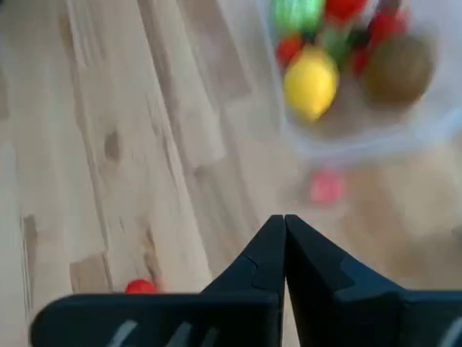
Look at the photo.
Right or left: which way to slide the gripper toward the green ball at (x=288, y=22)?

right

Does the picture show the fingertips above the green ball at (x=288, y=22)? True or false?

false

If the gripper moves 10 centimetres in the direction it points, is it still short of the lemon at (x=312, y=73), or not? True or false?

true

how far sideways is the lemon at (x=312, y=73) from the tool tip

3.8 centimetres to the right

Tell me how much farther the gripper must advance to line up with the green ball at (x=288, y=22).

about 21.9 centimetres

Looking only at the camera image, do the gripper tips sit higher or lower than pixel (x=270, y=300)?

higher

